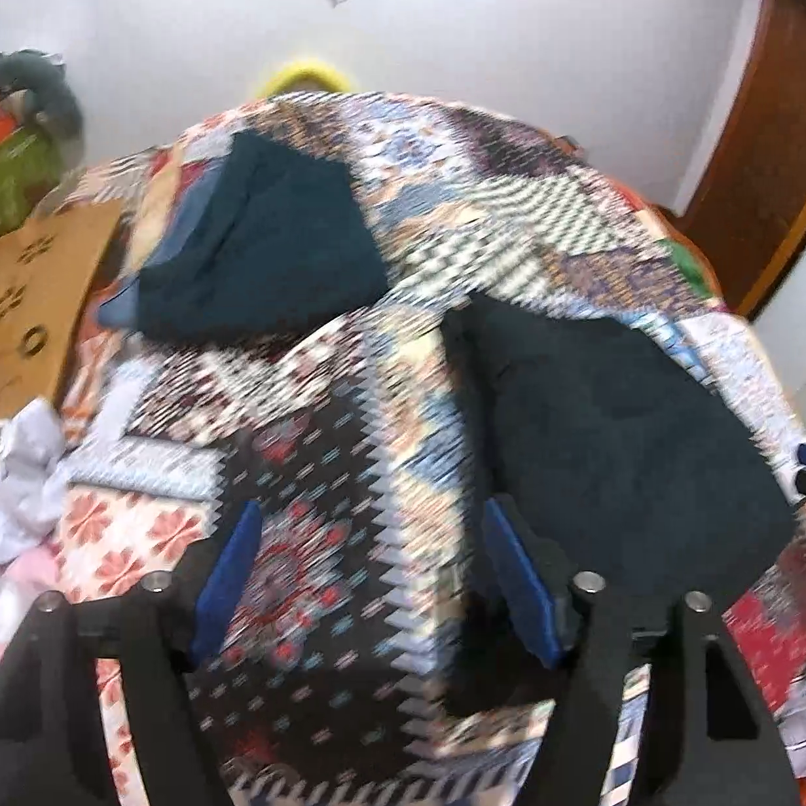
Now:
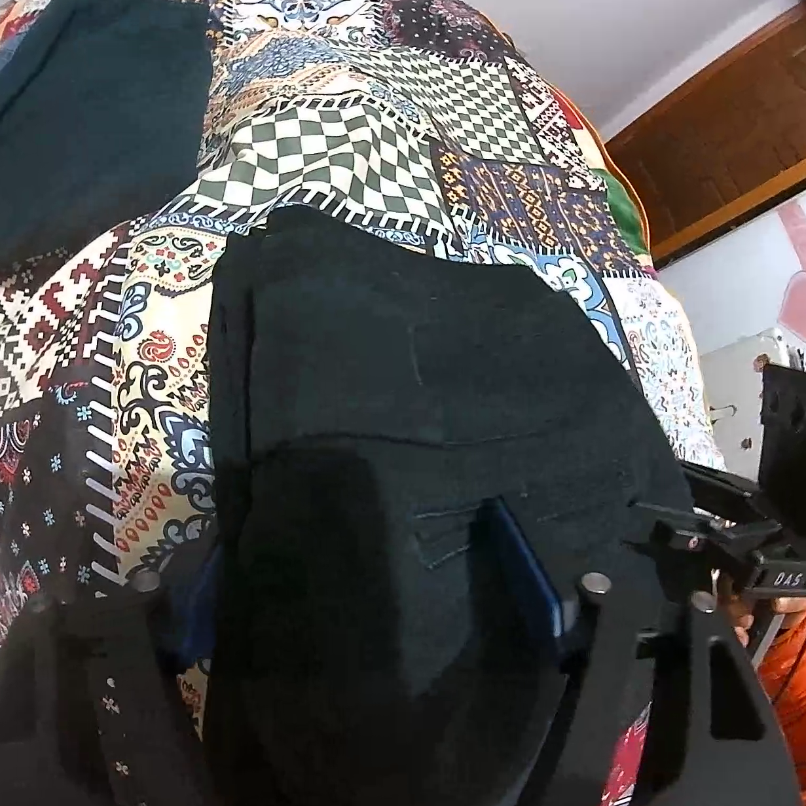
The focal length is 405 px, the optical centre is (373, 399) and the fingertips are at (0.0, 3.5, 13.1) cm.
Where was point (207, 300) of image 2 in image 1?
[433, 339]
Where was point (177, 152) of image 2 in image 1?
[373, 269]
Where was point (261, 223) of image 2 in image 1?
[448, 305]
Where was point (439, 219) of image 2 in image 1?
[550, 298]
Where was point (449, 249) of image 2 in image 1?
[561, 315]
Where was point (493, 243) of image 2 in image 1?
[592, 311]
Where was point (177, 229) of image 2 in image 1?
[397, 310]
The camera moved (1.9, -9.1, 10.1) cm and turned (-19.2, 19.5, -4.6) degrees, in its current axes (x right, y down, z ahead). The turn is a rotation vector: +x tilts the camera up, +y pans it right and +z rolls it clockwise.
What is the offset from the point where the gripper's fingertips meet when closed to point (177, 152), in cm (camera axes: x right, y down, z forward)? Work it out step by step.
Same point in image 1: (373, 269)
Lens distortion: too large to triangulate
Depth by eye ≈ 18.7 cm
Right of the camera ≈ -11.7 cm
Down from the camera ≈ -14.8 cm
Offset = (right, down, depth) - fingertips = (-11.7, -14.8, 18.7) - (0.0, 3.5, 13.1) = (-11.7, -18.3, 5.6) cm
Would closing now pinch that exact spot? no
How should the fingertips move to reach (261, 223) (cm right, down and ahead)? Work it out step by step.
Same point in image 1: (448, 305)
Lens distortion: too large to triangulate
Depth by eye ≈ 16.5 cm
Right of the camera ≈ -5.0 cm
Down from the camera ≈ -7.9 cm
Offset = (right, down, depth) - fingertips = (-5.0, -7.9, 16.5) - (0.0, 3.5, 13.1) = (-5.0, -11.4, 3.4) cm
Would closing now pinch that exact spot? no
